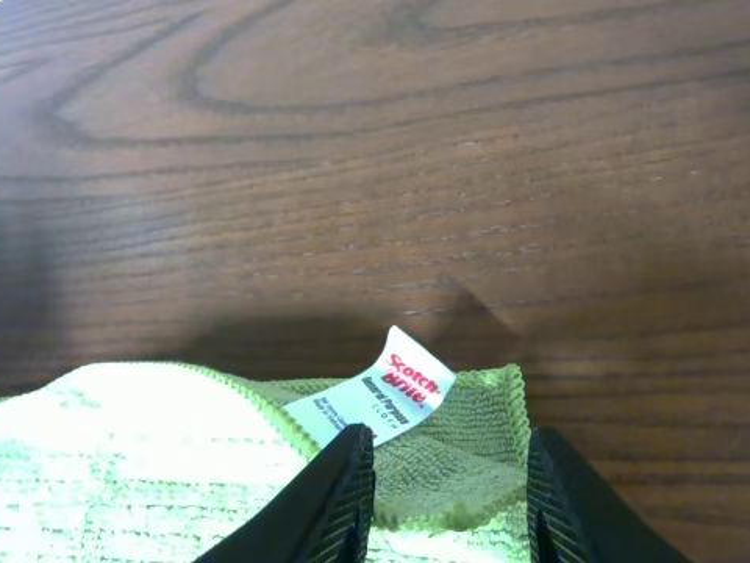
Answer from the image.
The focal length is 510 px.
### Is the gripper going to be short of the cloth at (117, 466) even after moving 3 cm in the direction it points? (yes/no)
yes

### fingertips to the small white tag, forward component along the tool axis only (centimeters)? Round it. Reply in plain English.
That'd be 4 cm.

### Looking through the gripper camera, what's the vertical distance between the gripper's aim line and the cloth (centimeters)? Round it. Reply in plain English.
It's 4 cm down.

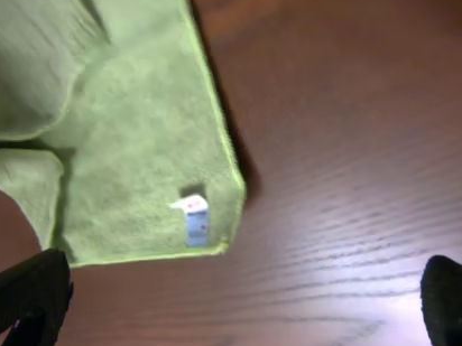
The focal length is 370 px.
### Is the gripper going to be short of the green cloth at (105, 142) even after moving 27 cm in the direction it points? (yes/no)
no

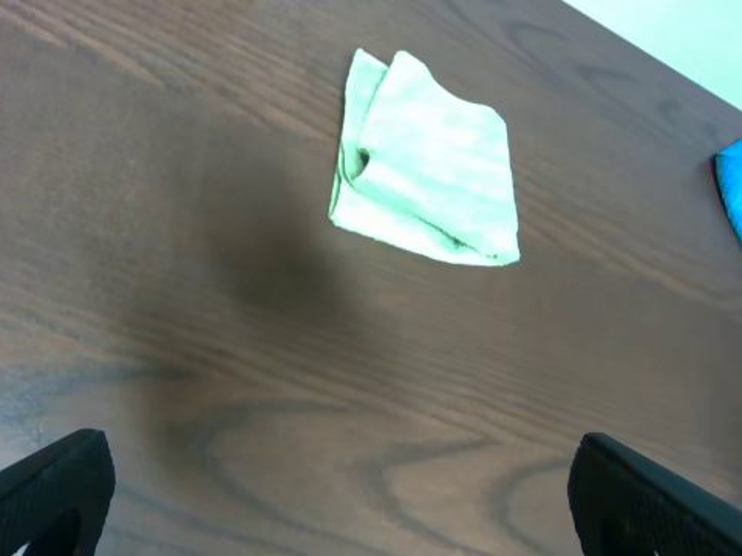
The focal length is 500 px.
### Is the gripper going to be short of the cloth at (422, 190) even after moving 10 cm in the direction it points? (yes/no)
yes

